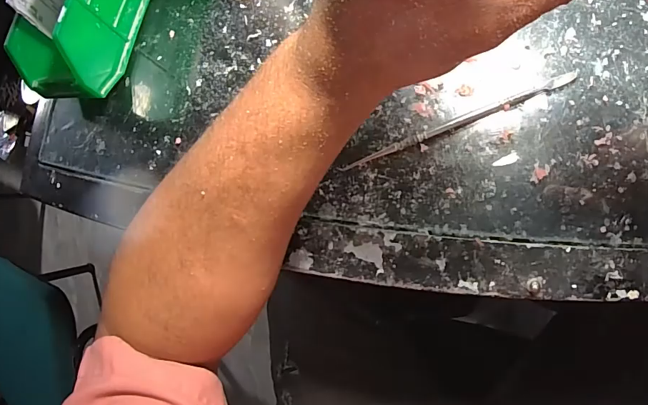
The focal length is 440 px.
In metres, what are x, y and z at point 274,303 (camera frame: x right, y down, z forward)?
(-0.071, 0.135, 0.584)

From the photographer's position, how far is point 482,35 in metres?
0.137

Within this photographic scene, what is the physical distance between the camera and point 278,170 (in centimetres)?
20.0

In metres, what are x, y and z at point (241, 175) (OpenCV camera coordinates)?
(-0.039, -0.012, 0.203)

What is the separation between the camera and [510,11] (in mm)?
132

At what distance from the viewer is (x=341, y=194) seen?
0.268 metres

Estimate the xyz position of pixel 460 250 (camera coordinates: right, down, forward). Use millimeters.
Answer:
(77, 29, 243)

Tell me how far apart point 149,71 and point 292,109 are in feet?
0.704

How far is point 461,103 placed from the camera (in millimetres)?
252

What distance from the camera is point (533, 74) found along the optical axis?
0.786 feet

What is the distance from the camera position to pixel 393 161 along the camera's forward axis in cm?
26.0

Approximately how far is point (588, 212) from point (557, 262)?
0.035 m

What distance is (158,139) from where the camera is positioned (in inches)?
12.61

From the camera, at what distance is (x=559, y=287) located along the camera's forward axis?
0.726 feet
